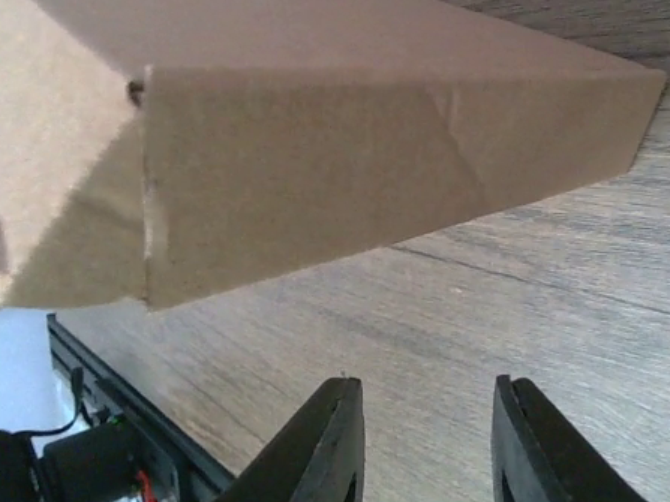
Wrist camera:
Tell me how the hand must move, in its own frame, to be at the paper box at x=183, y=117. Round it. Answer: Left 1 inch, then up 2 inches, then back 0 inches
